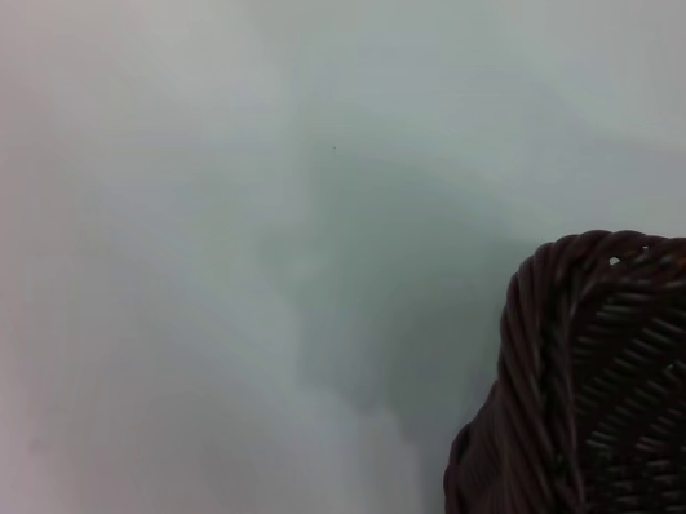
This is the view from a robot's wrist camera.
How far off is point (460, 302) from whoever took this picture? Measure in cm. Tell me briefly.
Somewhere near 29.5 centimeters.
what is distance between point (656, 221) and point (367, 400)
Measure in cm. Tell me briefly.
Around 14.7 centimeters, point to point.
From the camera, how far is point (367, 400)? Measure in cm. Tell me briefly.
Close to 27.3 centimeters.
Work out how far point (225, 309) is from point (40, 280). Measure in cm. Tell me briefly.
Approximately 6.1 centimeters.
please estimate depth for point (656, 221)
Measure in cm. Tell me briefly.
Around 32.6 centimeters.
Estimate the camera's range to point (350, 60). Measure in cm. Tell me briefly.
I'd say 31.9 centimeters.
Give me the range from the camera to point (225, 309). Measure in cm. Tell me briefly.
Close to 27.2 centimeters.
